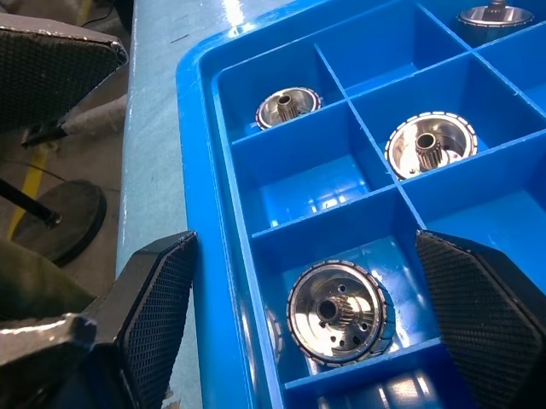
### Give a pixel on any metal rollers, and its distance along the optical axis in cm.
column 338, row 314, 11.4 centimeters

